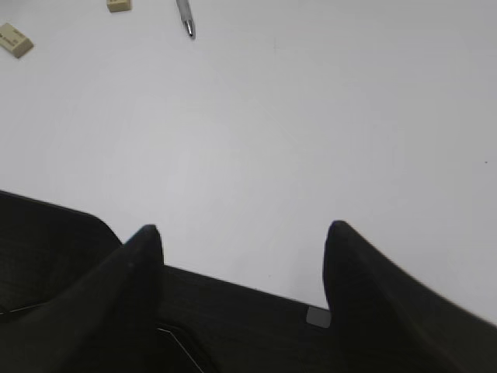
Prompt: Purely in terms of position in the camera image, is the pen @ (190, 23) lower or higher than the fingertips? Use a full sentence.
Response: In the camera image, the pen @ (190, 23) appears higher than the fingertips.

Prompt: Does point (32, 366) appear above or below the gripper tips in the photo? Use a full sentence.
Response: In the photo, point (32, 366) is below the gripper tips.

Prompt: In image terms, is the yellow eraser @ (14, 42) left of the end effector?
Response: yes

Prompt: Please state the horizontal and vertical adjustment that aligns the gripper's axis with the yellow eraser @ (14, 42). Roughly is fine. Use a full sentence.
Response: To center the yellow eraser @ (14, 42) on the tool axis, the gripper moves 218 mm left and 34 mm up.

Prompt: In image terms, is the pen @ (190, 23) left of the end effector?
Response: yes

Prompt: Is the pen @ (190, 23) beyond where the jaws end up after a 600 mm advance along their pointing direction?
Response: no

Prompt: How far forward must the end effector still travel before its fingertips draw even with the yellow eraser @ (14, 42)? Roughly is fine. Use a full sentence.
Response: Ignoring sideways offset, the yellow eraser @ (14, 42) is ahead of the fingertips along the gripper's pointing direction by 295 mm.

